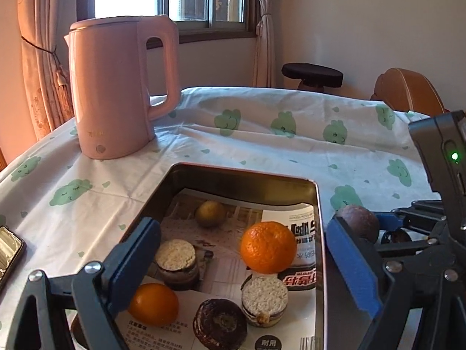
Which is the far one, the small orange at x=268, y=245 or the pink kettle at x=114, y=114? the pink kettle
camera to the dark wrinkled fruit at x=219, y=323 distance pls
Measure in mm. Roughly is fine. 116 mm
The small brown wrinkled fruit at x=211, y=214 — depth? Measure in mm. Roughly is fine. 206 mm
